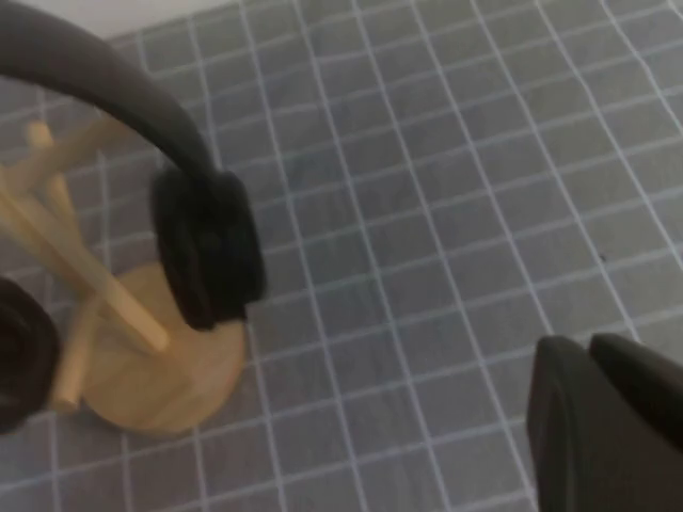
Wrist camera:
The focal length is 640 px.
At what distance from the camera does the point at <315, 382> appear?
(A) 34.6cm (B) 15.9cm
A
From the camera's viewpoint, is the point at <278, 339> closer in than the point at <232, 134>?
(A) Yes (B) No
A
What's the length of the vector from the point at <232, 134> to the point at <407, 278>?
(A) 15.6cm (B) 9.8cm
A
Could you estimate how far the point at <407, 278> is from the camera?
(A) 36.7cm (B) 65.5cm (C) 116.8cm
A
